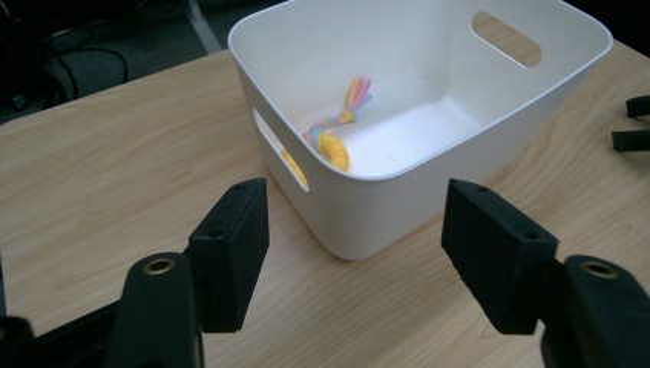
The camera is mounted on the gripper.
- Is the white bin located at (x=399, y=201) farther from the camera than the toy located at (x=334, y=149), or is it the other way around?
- The toy.
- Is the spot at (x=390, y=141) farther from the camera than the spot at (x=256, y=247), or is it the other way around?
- The spot at (x=390, y=141).
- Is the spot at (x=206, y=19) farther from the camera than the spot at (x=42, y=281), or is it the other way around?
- The spot at (x=206, y=19).
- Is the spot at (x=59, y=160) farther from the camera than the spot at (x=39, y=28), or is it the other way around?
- The spot at (x=39, y=28).
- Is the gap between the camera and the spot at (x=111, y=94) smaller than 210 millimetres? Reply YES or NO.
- NO.
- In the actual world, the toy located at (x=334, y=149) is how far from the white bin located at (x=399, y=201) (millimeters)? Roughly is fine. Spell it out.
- One hundred forty millimetres.
